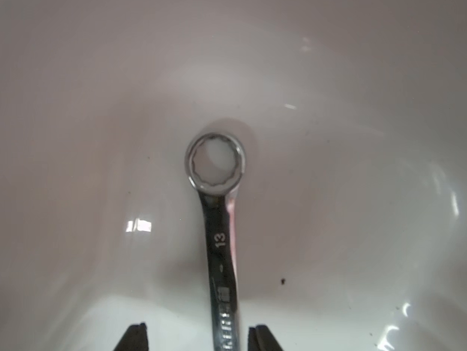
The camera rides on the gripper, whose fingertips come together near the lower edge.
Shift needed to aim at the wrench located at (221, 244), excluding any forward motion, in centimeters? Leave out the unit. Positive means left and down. (-0.6, -2.1)
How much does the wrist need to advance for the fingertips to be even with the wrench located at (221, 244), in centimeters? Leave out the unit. 2.8
